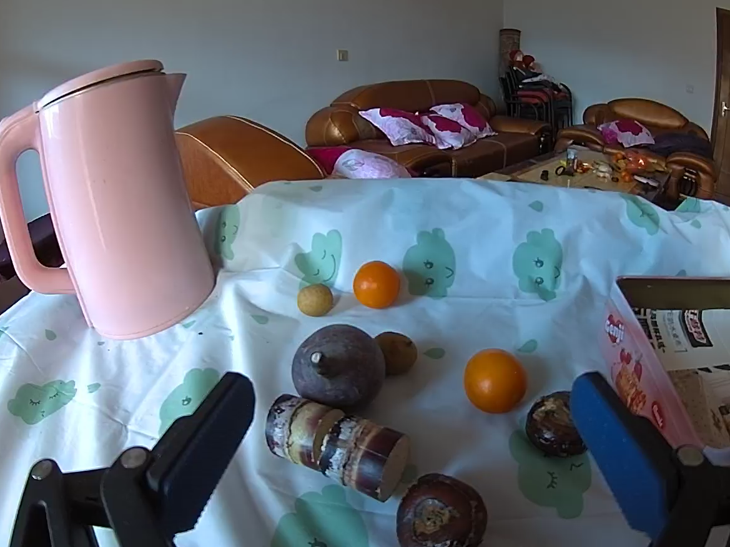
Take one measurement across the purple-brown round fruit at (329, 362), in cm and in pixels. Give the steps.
Physical span: about 4.8 cm
Endpoints: (296, 351), (383, 380)
Apparent span = sqrt((383 - 296)^2 + (380 - 351)^2) = 92 px
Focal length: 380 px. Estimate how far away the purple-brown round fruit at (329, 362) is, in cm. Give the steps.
Distance = focal length * physical span / apparent span = 380 * 4.8 / 92 = 19.8 cm
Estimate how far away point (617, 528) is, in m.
0.125
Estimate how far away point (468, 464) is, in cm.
16.8
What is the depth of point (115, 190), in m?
0.218
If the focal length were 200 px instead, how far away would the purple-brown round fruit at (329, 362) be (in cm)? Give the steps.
Distance = focal length * physical span / apparent span = 200 * 4.8 / 92 = 10.4 cm
